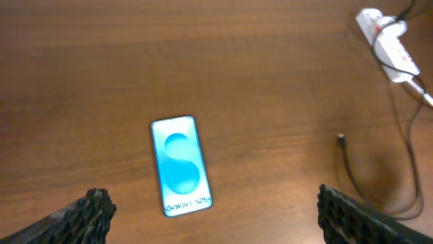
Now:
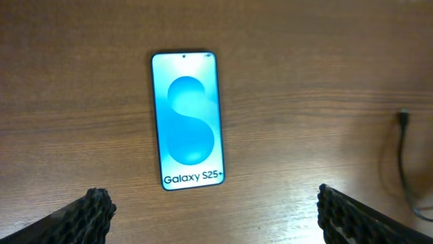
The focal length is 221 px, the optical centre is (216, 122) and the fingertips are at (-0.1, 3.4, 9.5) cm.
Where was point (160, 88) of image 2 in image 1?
[159, 143]
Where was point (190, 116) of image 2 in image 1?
[181, 159]
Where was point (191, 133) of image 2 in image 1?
[182, 170]
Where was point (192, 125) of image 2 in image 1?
[183, 164]
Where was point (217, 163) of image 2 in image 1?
[205, 190]
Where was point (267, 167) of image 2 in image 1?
[245, 191]
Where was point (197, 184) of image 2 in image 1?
[192, 209]
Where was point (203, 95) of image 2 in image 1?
[188, 144]
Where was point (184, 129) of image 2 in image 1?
[177, 168]
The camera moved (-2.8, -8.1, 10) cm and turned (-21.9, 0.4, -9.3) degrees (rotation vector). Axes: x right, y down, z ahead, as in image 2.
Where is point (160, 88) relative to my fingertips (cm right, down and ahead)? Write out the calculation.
Match in image 1: (159, 143)
Lens distortion: small
Corrected for the turn = (159, 143) rotated by (21.9, -0.4, 9.3) degrees = (159, 47)
Disparity in y = 47 - 88 = -41 px
Pixels from centre = 47 - 122 = -75 px
Depth = (focal length × move down - pixels from centre × move ahead) / disparity = (221 × (-8.1) - (-75) × 10) / (-41) = (-1790.1 - (-750)) / (-41) = -1040.1 / (-41) = 25.4 cm
Right of the camera = (x - centre x) × depth / focal length = (160 - 216) × 25.4 / 221 = -6.4 cm
Down from the camera = (y - centre y) × depth / focal length = (88 - 122) × 25.4 / 221 = -3.9 cm
Offset = (right, down, depth) - fingertips = (-6.4, -3.9, 25.4) - (-0.1, 3.4, 9.5) = (-6.3, -7.3, 15.9) cm
Would the fingertips close on that exact spot? no
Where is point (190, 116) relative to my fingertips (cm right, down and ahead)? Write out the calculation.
Match in image 1: (181, 159)
Lens distortion: small
Corrected for the turn = (181, 159) rotated by (21.9, -0.4, 9.3) degrees = (180, 67)
Disparity in y = 67 - 116 = -49 px
Pixels from centre = 67 - 122 = -55 px
Depth = (focal length × move down - pixels from centre × move ahead) / disparity = (221 × (-8.1) - (-55) × 10) / (-49) = (-1790.1 - (-550)) / (-49) = -1240.1 / (-49) = 25.3 cm
Right of the camera = (x - centre x) × depth / focal length = (190 - 216) × 25.3 / 221 = -3.0 cm
Down from the camera = (y - centre y) × depth / focal length = (116 - 122) × 25.3 / 221 = -0.7 cm
Offset = (right, down, depth) - fingertips = (-3.0, -0.7, 25.3) - (-0.1, 3.4, 9.5) = (-2.9, -4.1, 15.8) cm
Would the fingertips close on that exact spot? no
